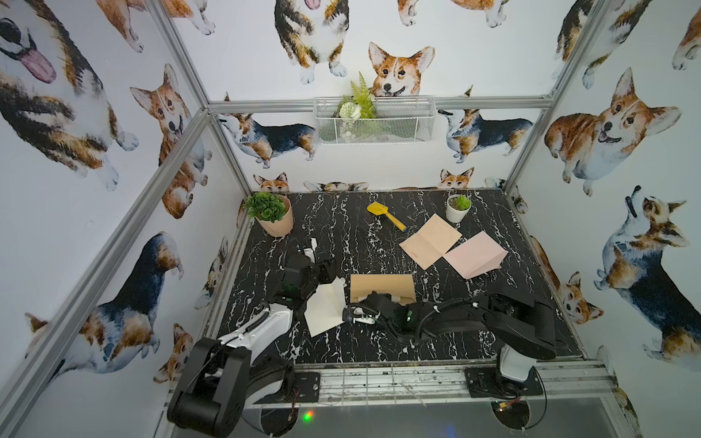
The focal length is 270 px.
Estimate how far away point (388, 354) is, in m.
0.812
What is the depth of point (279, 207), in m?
0.987
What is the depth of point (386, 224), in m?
1.126
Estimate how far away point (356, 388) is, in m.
0.761
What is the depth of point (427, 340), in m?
0.623
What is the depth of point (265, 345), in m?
0.535
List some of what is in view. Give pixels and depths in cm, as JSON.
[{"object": "yellow toy shovel", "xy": [378, 209], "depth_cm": 115.1}, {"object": "small plant in white pot", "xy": [457, 205], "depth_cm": 106.1}, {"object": "green plant in terracotta pot", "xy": [273, 212], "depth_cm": 96.0}, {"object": "aluminium front rail", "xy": [381, 385], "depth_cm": 76.6}]
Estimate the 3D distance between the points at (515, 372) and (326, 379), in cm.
49.0
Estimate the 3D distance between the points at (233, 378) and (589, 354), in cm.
100.5
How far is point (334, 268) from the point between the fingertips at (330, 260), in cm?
5.3
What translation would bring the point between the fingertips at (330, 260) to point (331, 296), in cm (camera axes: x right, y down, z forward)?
-0.2, 13.2, 4.3
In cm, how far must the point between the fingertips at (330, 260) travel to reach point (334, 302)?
14.2
